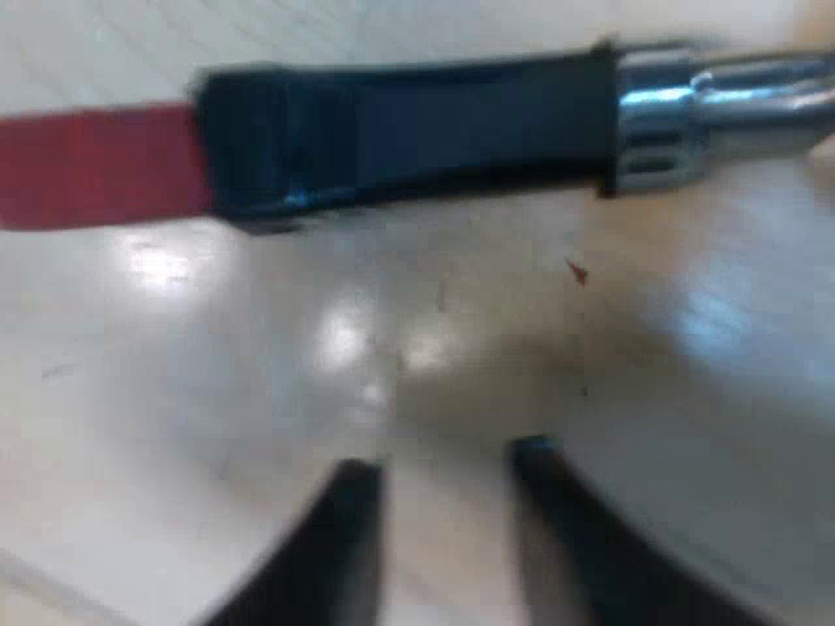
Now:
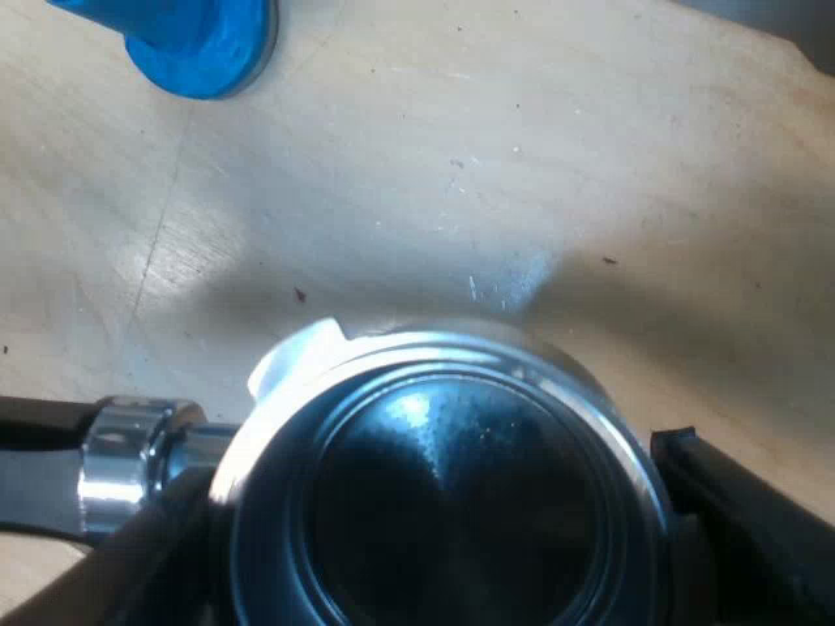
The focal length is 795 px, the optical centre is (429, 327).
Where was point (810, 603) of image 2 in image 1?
on the gripper
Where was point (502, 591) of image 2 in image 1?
out of view
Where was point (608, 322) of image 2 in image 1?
out of view
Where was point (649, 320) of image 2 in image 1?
out of view
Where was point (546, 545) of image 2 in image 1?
out of view
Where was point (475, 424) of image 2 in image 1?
out of view
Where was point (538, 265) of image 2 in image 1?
out of view
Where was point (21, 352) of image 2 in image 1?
[89, 383]
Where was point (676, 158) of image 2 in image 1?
out of view
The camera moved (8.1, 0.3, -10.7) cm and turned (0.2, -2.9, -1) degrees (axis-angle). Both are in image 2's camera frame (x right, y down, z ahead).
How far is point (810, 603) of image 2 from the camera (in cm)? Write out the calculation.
Match in image 1: it moves with the camera, so can't triangulate
Depth by eye ~ 7.3 cm
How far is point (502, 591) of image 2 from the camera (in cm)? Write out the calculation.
Match in image 1: out of view, so can't triangulate
Depth by eye ~ 11.4 cm
